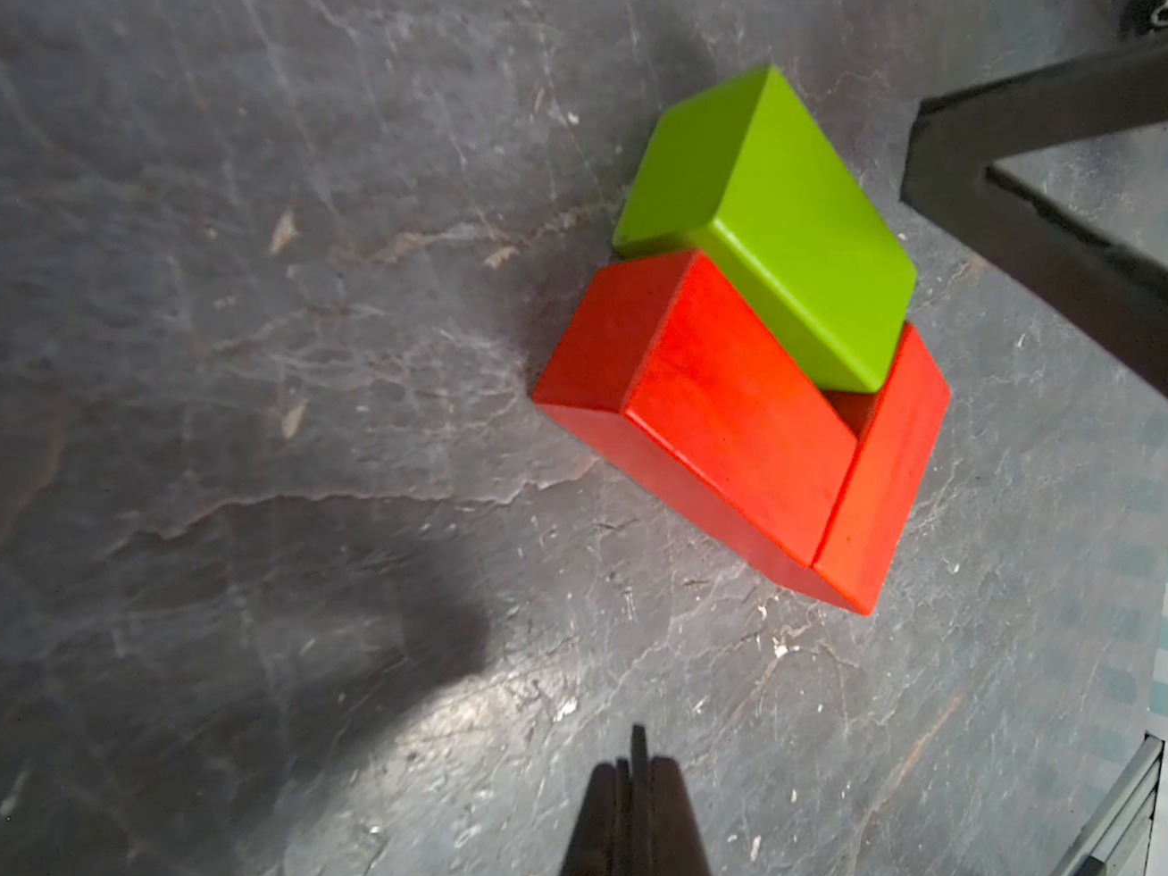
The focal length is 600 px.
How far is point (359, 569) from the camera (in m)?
0.10
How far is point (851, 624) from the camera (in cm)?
19.0
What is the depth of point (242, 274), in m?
0.08
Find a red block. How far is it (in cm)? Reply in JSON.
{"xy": [674, 382], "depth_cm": 9.4}
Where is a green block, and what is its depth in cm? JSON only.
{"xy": [746, 189], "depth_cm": 9.9}
